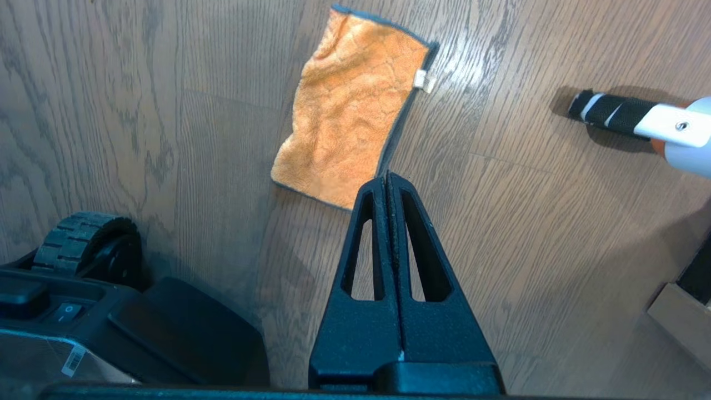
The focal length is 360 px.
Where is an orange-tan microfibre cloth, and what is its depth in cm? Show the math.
Position in the image: (354, 98)
Opposite edges: (297, 87), (401, 131)
Apparent size = sqrt((401 - 297)**2 + (131 - 87)**2) = 113 px
Physical size ~ 14.1 cm
Distance = focal length * physical size / apparent size = 360 * 14.1 / 113 = 44.9 cm
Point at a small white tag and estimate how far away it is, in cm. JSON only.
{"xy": [78, 353], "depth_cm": 31.9}
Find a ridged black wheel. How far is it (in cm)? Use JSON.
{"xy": [85, 229], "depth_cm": 43.4}
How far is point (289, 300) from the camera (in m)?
0.570
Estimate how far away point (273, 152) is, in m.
0.483
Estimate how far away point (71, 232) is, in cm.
42.8
